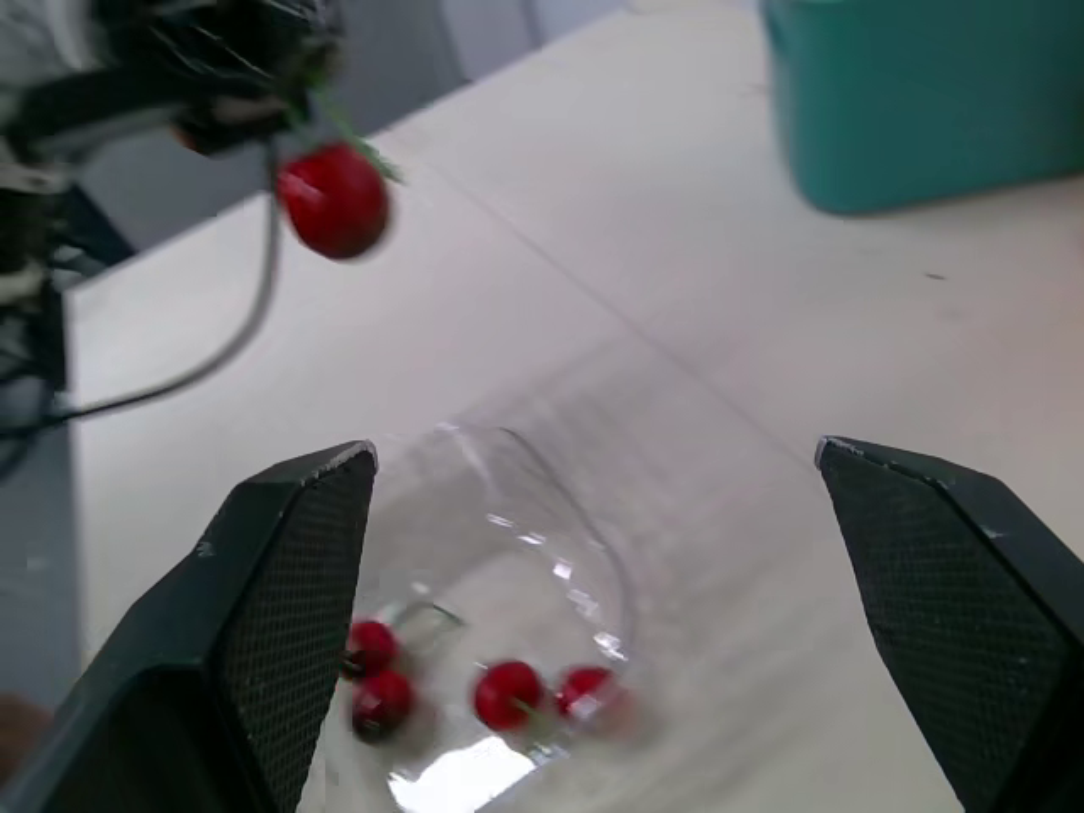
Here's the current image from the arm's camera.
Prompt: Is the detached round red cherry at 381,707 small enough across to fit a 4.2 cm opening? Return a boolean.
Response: true

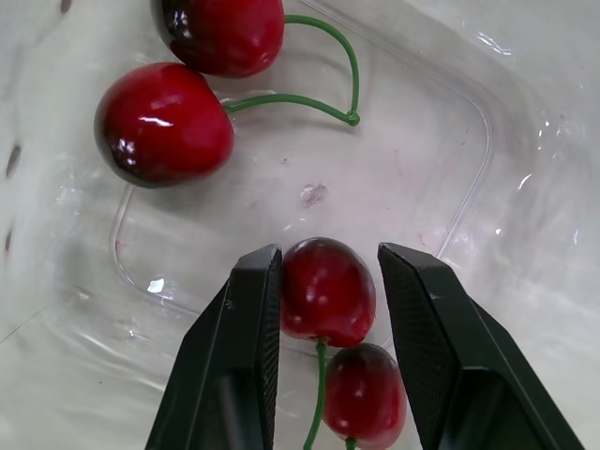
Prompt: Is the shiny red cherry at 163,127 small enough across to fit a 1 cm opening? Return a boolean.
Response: false

